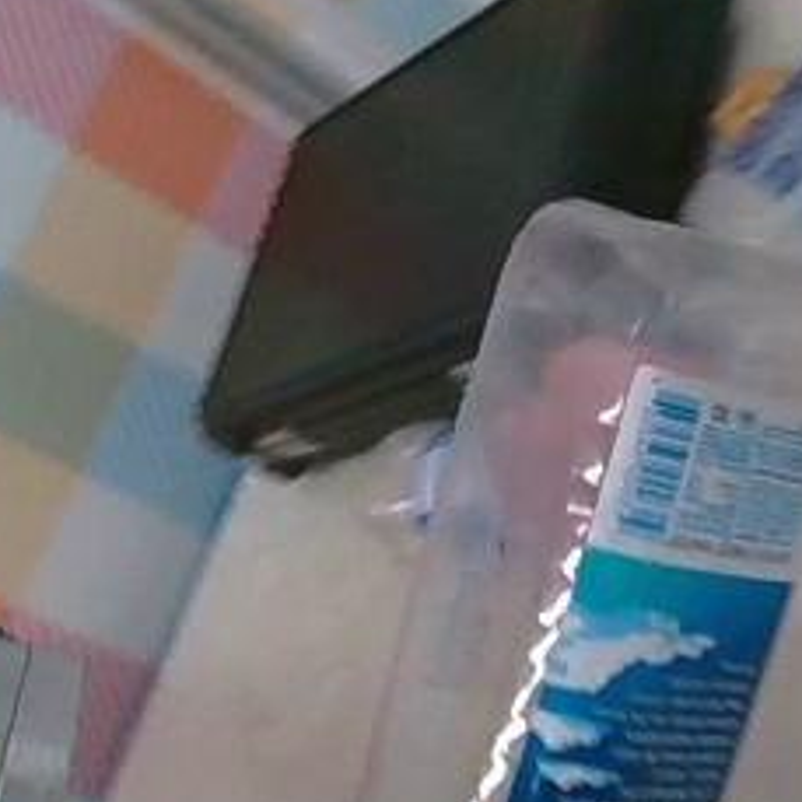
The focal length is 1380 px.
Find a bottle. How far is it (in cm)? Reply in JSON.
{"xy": [663, 383], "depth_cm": 20.3}
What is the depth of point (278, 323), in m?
0.684
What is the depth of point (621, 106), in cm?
54.5
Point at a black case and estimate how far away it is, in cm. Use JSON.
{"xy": [572, 92], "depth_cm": 55.0}
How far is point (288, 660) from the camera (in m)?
0.672
